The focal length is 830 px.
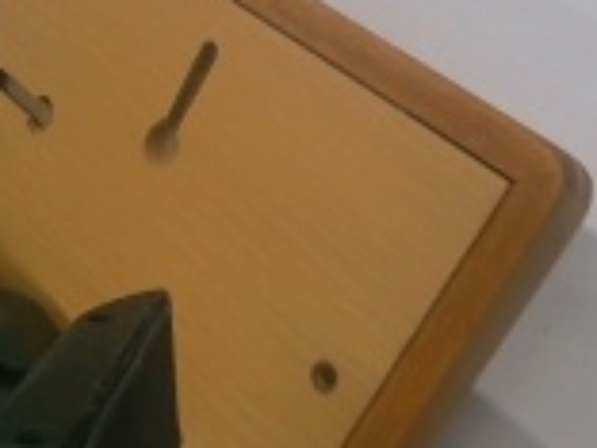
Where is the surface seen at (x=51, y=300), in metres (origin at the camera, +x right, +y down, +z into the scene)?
(-0.061, 0.019, 0.209)

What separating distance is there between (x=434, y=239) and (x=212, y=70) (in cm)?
6.6

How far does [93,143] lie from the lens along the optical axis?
0.672 ft

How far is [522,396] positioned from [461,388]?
51 mm

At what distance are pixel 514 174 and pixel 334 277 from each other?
0.134 ft

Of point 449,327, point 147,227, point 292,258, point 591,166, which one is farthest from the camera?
point 591,166

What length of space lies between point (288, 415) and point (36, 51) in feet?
0.385

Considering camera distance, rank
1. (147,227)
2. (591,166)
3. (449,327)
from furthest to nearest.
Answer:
(591,166), (147,227), (449,327)

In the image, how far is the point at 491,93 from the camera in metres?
0.256

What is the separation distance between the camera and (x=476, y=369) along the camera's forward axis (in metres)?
0.158

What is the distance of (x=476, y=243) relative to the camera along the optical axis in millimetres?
148

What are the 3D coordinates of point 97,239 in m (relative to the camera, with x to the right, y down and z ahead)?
(-0.047, 0.004, 0.202)

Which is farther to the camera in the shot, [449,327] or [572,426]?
[572,426]

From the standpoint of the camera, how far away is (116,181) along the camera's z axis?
0.199 meters

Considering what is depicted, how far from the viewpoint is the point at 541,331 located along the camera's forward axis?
211 mm

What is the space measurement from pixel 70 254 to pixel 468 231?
4.07 inches

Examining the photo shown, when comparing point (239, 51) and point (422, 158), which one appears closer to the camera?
point (422, 158)

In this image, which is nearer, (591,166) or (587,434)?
(587,434)

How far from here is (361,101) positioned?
164 mm

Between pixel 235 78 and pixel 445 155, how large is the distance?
0.175ft

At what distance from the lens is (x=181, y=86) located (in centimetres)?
19.1

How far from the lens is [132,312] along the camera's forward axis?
0.095 meters

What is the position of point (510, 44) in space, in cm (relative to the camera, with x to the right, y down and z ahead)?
(6.8, -5.7, 26.6)
